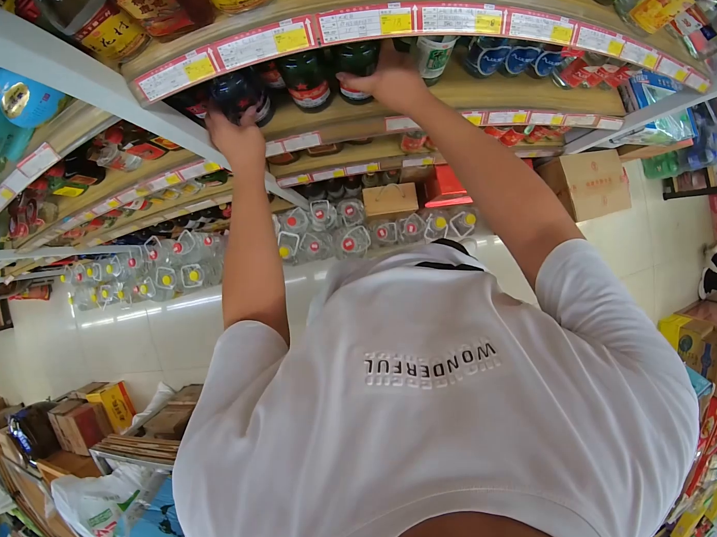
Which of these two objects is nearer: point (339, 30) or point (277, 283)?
point (339, 30)

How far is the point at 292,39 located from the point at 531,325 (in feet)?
1.101

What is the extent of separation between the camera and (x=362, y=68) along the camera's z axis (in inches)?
15.64

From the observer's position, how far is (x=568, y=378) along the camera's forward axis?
17.5 centimetres

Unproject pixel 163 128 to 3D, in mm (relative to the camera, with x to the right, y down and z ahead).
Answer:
(-248, -182, 321)

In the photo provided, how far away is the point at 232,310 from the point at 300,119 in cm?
35.1

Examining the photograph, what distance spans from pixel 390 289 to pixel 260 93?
361 mm

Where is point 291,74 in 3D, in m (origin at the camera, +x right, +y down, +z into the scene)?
(-0.095, -0.281, 0.389)

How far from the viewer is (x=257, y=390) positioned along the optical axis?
25.5 centimetres

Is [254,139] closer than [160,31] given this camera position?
No

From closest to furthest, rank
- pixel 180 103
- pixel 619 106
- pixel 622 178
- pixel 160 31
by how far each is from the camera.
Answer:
pixel 160 31
pixel 180 103
pixel 619 106
pixel 622 178

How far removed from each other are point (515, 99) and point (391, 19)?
1.307ft

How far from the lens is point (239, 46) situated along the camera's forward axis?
227 mm

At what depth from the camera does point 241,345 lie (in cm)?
32.8

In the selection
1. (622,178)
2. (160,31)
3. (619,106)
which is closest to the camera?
(160,31)

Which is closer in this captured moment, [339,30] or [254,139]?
[339,30]

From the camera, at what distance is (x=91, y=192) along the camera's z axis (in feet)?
1.738

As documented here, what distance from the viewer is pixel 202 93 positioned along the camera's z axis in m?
0.391

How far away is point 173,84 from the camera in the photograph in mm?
244

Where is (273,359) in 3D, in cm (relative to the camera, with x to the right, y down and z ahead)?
(-8.9, 9.6, 31.6)

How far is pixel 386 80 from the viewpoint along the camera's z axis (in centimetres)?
37.6

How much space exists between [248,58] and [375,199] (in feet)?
2.938

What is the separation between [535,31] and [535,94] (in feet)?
1.107
